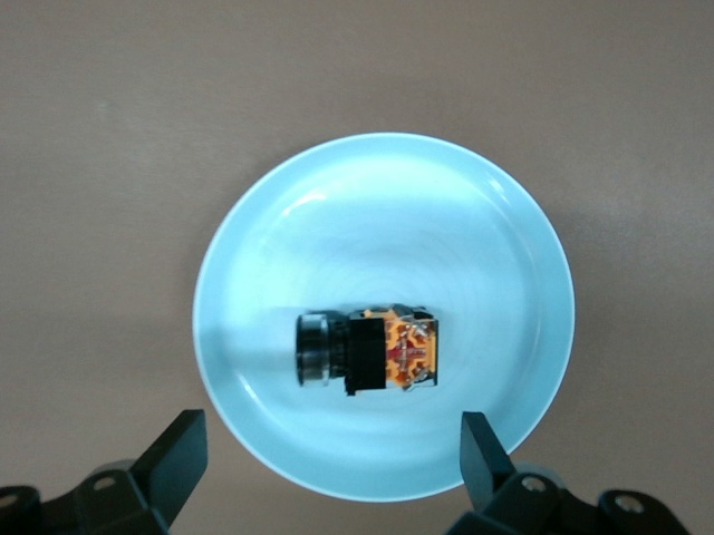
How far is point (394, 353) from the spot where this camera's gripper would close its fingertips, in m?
0.054

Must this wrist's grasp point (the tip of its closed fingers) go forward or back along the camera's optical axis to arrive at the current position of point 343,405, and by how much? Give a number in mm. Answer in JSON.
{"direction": "forward", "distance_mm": 68}

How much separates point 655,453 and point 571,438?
0.171 feet

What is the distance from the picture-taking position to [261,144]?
214mm

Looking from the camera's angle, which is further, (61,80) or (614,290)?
(614,290)

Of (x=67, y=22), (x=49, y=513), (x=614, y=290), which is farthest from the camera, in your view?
(x=614, y=290)

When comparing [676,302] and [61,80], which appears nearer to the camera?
[61,80]

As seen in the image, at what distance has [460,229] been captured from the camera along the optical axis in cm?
21.9

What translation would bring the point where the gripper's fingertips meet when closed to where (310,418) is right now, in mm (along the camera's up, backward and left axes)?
(-16, -67, 16)

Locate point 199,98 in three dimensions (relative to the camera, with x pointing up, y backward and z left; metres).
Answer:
(0.085, -0.210, 0.079)

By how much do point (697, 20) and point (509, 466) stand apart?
0.785 ft

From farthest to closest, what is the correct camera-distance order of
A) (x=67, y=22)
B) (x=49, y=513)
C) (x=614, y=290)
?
(x=614, y=290) > (x=67, y=22) > (x=49, y=513)

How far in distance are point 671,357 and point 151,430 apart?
293 mm

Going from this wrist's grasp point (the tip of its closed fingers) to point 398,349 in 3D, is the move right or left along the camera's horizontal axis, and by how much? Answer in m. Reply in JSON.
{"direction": "right", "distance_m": 0.029}

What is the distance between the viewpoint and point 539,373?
0.736ft

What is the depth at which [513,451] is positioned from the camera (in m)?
0.247

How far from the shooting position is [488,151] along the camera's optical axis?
22.0 cm

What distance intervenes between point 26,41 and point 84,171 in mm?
63

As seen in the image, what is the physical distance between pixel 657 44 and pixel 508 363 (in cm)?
17.9

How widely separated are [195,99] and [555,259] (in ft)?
0.632

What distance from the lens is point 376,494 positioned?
22.5cm

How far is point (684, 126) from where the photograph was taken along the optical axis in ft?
0.729

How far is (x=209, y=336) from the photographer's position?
8.27 inches

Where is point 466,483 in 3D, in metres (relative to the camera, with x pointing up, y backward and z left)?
(-0.070, -0.142, -0.035)

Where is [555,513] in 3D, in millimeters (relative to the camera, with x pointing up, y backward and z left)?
(-54, -96, -44)

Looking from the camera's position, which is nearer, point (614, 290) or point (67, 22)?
point (67, 22)

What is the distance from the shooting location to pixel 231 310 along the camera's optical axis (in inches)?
8.43
